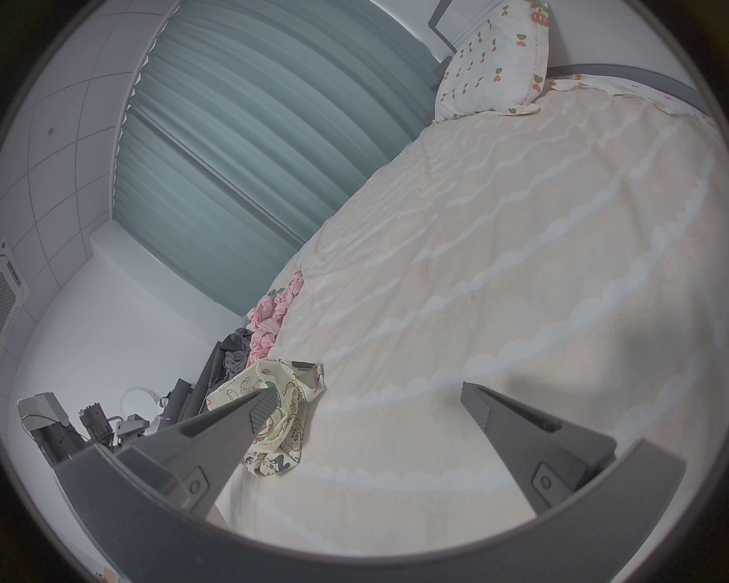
How far off is the point at [221, 292] from whoever took this picture?
Around 2.107 m.

Between the point at [221, 292] and the point at [257, 293], how far is it?
Around 0.558 m.

In this picture, how far from the camera is the point at [526, 236]?
Around 0.147 m.

Estimate the camera's range to the point at [347, 138].
Around 1.097 m.

From where the camera sits, does the point at [426, 332] lie nearer than the point at [416, 389]?
No.

What depth does the camera see the point at [215, 303] at?
Around 2.234 m.

Camera distance of the point at [257, 293]?
Around 2.073 m.

Roughly how far is the point at [526, 236] from the point at [426, 332] in the actual scene?
Around 0.134 m.

